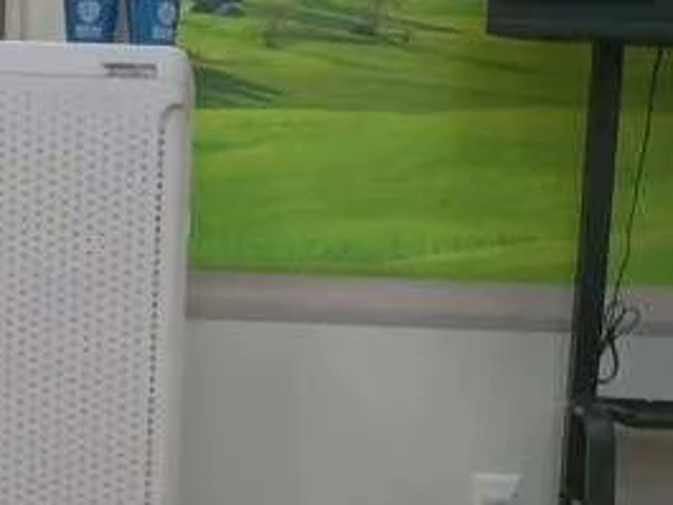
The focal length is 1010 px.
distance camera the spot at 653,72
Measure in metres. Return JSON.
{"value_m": 1.82}
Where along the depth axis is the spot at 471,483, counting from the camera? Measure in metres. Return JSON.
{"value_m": 1.80}
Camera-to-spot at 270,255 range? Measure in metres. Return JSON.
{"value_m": 1.77}
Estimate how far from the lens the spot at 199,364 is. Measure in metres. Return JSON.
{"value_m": 1.76}
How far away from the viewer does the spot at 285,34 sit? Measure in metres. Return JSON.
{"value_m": 1.78}
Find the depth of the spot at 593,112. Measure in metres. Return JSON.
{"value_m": 1.70}
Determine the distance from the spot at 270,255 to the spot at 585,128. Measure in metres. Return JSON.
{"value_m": 0.58}
